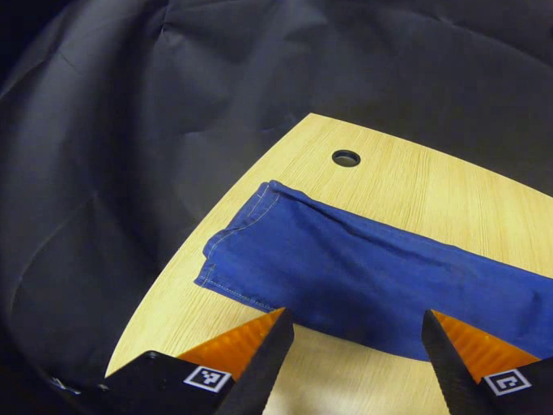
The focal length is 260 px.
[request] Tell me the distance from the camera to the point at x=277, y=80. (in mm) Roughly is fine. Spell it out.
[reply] Four hundred thirteen millimetres
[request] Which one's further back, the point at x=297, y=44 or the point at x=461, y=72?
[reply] The point at x=297, y=44
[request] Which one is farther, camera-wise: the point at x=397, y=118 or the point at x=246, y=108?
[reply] The point at x=246, y=108
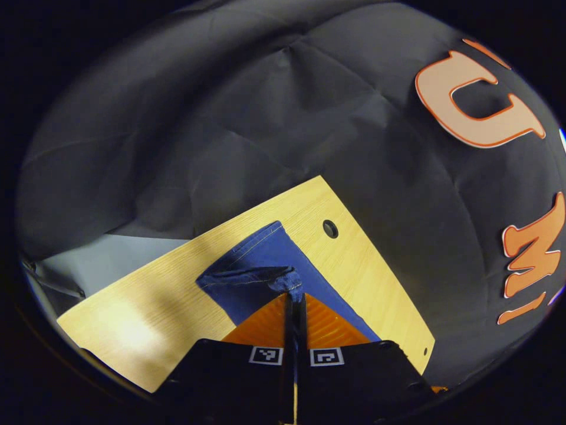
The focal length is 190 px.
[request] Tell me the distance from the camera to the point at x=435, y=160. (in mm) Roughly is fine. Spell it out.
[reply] Three hundred sixty-five millimetres
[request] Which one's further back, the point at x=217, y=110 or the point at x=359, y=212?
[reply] The point at x=359, y=212
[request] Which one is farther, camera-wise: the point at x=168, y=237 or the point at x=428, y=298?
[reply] The point at x=168, y=237
